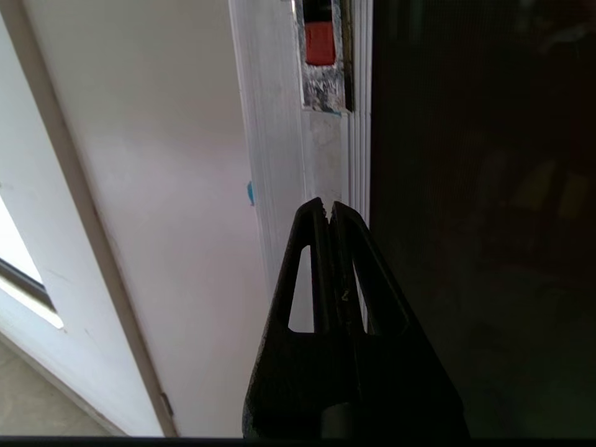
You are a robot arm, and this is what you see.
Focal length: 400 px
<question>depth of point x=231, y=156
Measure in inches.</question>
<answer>~21.3in</answer>
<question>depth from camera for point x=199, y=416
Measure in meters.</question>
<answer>~1.034m</answer>
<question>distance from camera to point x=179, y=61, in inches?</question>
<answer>~20.4in</answer>
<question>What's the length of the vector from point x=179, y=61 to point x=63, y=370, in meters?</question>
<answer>~1.510m</answer>
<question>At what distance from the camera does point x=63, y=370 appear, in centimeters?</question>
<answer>~155.3cm</answer>
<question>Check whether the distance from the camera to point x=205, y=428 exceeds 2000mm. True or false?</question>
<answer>false</answer>
